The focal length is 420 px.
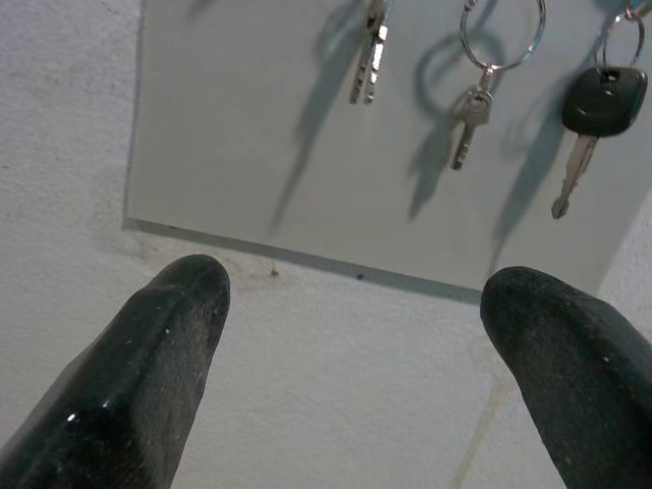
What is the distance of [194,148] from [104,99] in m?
0.052

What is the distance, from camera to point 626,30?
208 millimetres

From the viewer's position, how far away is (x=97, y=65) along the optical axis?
21.3cm

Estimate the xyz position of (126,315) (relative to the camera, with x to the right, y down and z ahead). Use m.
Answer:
(-0.034, 0.012, 0.070)

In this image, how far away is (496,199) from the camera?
0.789 ft

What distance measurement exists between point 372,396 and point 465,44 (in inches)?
9.16

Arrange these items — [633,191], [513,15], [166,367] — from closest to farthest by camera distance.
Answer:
[166,367] → [513,15] → [633,191]

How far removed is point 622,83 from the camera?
0.209 meters

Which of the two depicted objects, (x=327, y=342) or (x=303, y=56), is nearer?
(x=303, y=56)

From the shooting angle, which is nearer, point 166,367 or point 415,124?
point 166,367

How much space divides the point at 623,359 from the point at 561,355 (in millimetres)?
12

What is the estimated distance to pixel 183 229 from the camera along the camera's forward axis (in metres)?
0.248

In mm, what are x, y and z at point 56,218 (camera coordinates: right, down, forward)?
(-162, -15, 244)

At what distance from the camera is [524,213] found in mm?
244

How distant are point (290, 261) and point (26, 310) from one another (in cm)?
17.6

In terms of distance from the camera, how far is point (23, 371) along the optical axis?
0.935 feet

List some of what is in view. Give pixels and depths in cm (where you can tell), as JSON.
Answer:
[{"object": "ring key", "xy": [468, 122]}, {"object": "silver key", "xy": [370, 55]}, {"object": "black key", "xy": [602, 101], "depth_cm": 21.4}]

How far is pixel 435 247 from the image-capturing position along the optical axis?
25.3cm
